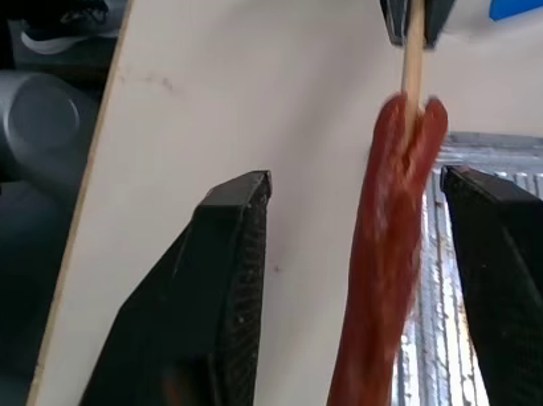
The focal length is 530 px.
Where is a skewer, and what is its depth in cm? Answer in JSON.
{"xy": [413, 48], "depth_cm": 12.7}
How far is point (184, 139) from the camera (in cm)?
29.5
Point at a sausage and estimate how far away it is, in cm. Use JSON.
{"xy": [387, 233], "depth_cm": 10.8}
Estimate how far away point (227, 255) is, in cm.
6.8
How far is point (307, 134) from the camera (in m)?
0.301
